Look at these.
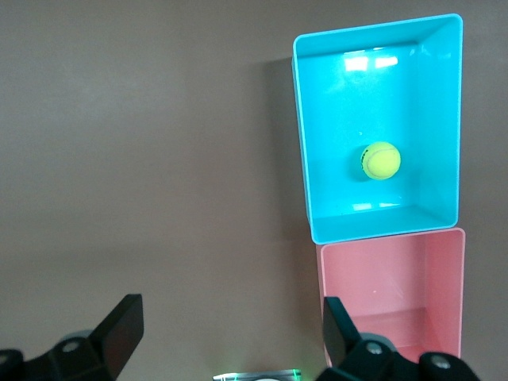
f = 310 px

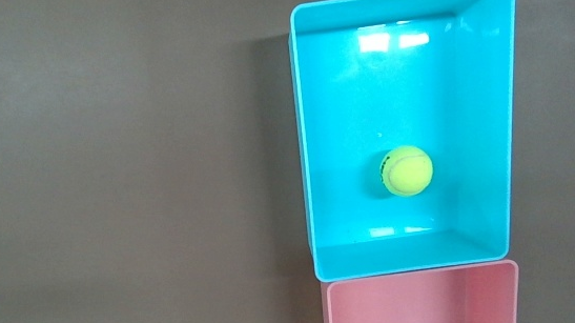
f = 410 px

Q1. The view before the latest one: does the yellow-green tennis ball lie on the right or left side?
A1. Right

